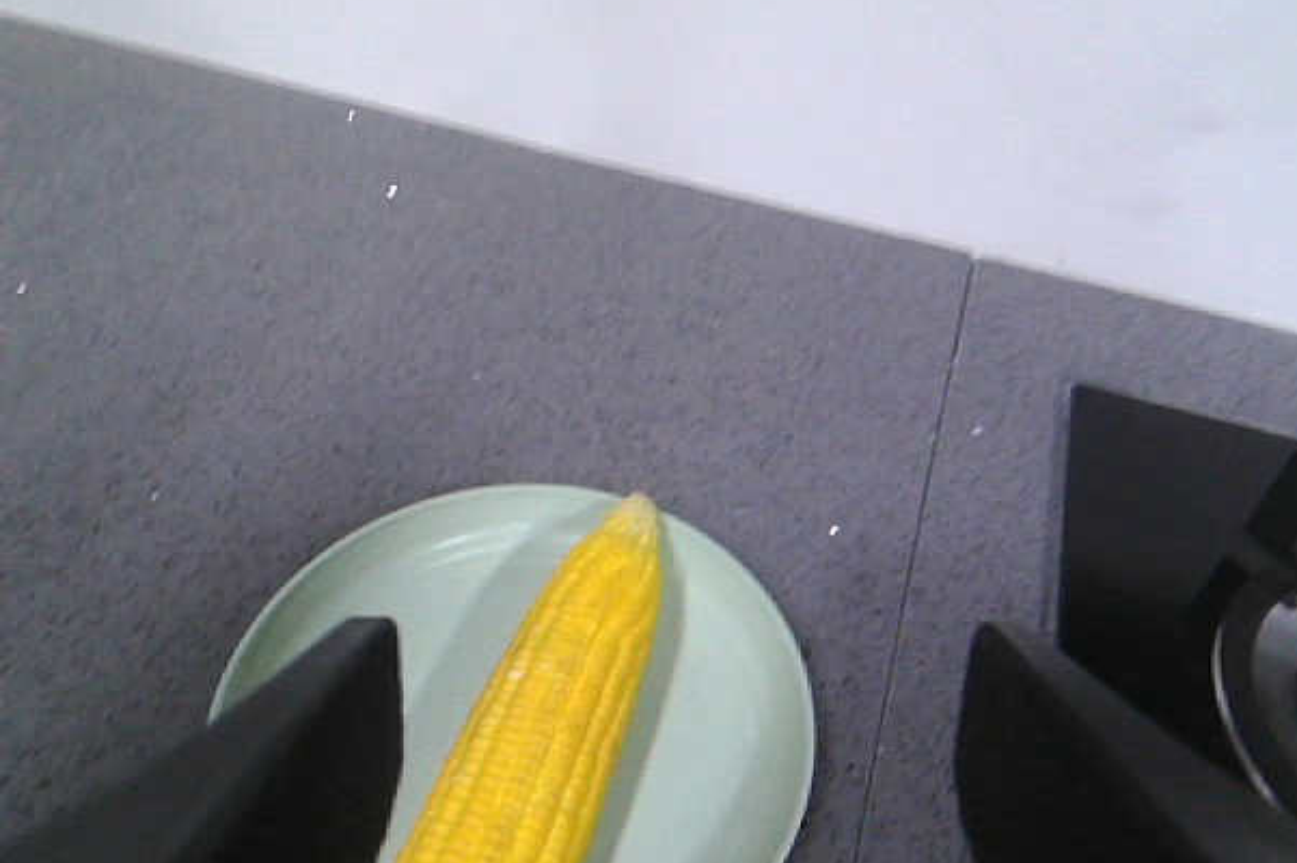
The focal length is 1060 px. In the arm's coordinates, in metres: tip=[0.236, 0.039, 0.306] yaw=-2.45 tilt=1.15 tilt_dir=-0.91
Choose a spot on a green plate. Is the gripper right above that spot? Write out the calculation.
Green plate: pixel (713, 784)
Going straight down, the gripper lands: below the image
Offset right in the image ≈ 0.026 m
Offset up in the image ≈ 0.106 m
Image right, in the arm's axes = (cos(yaw), sin(yaw)) = (cos(-2.45), sin(-2.45)) = (-0.770, -0.638)
Image up, in the arm's axes = (-sin(yaw), cos(yaw)) = (0.638, -0.770)
Move = offset right × image right + offset up × image up = 0.026 × (-0.770, -0.638) + 0.106 × (0.638, -0.770) = (0.048, -0.098) m
Goal = tip + move = (0.236, 0.039) + (0.048, -0.098) = (0.284, -0.059) m
Length of the move = √(0.048² + (-0.098)²) = 0.109 m
Lined up (within 0.02 m)? 0.109 ≥ 0.02, so no
